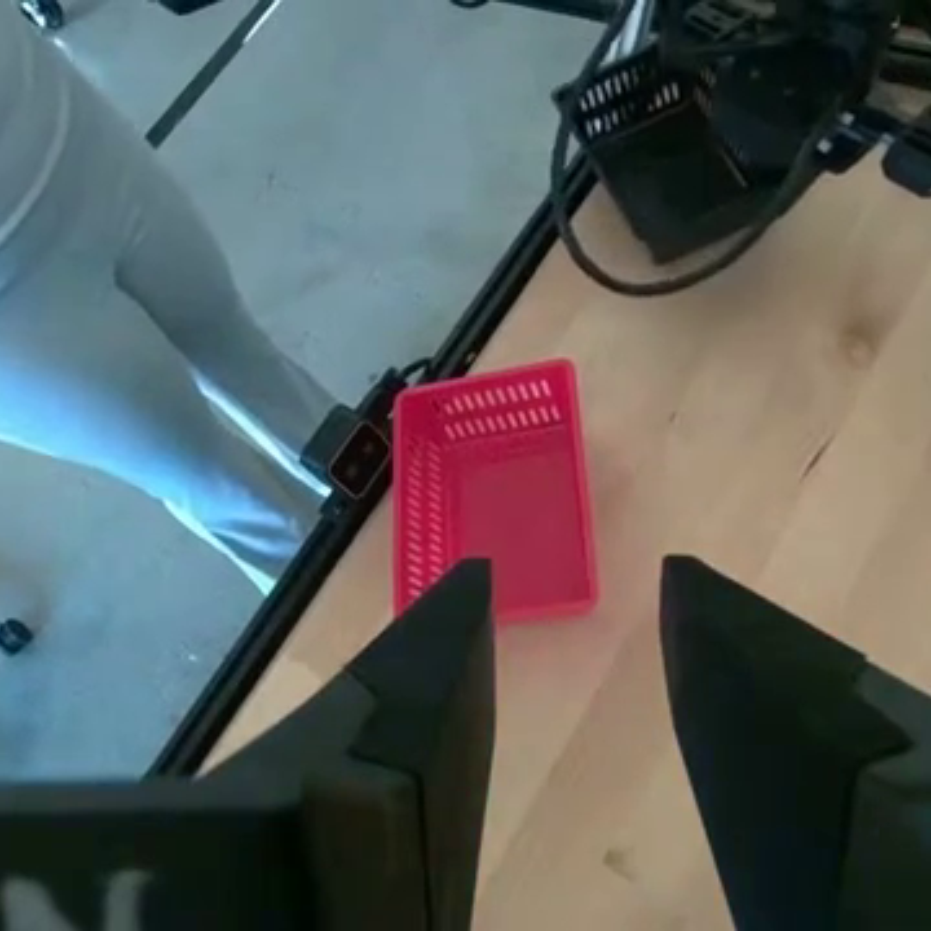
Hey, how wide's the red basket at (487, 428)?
About 116 millimeters across.

